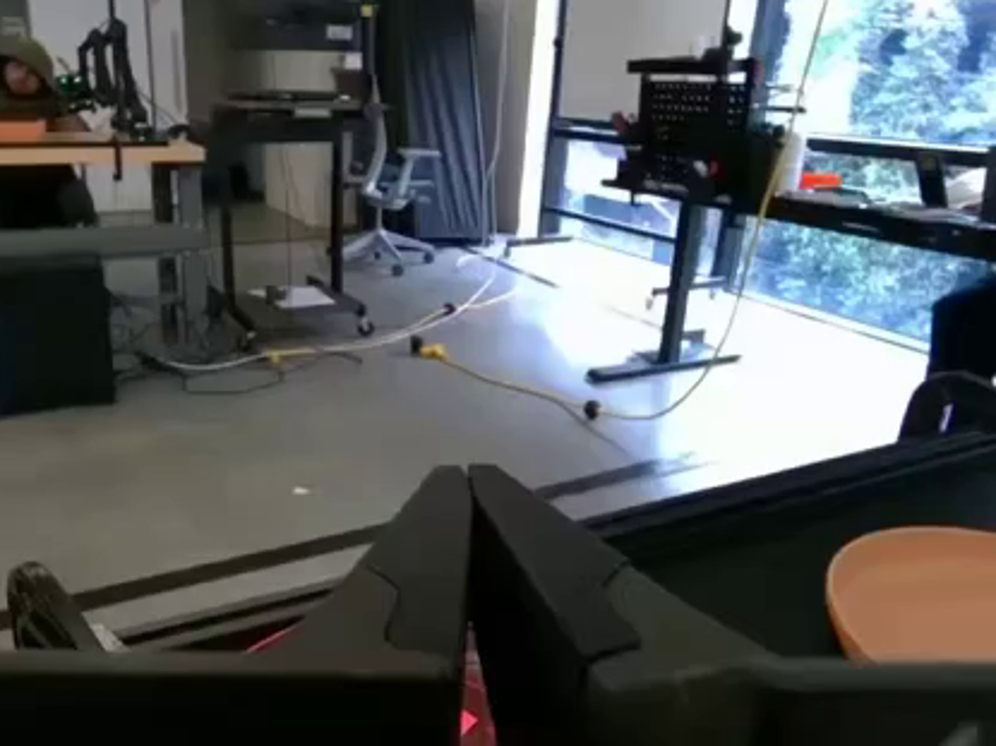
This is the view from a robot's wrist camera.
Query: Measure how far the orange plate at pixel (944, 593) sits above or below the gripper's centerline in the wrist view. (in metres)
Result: down: 0.184 m
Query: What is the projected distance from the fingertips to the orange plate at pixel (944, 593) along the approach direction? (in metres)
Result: about 0.225 m
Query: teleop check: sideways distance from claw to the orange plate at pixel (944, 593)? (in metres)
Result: right: 0.265 m
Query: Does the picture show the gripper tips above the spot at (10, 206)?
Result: no
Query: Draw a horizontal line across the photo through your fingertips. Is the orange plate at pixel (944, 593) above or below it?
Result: below
